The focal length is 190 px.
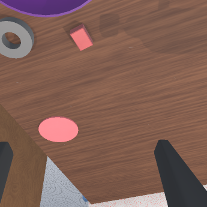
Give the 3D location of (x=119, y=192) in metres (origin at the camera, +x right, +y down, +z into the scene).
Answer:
(0.060, 0.347, 0.818)

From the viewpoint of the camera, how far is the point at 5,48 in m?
0.32

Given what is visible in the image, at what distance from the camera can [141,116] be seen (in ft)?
1.65

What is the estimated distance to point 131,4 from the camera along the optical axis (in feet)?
0.99

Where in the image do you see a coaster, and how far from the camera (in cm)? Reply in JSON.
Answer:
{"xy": [58, 129], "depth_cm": 50.7}

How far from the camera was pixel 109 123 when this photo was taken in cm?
51.4

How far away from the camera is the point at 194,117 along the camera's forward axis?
0.52m

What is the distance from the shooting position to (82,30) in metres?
0.30

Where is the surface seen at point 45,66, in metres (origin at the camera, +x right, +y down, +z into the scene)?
(-0.118, -0.075, 0.371)

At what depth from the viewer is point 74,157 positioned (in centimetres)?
61.8

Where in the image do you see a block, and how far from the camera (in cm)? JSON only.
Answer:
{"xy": [81, 37], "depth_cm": 31.4}

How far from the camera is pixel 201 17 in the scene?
13.05 inches
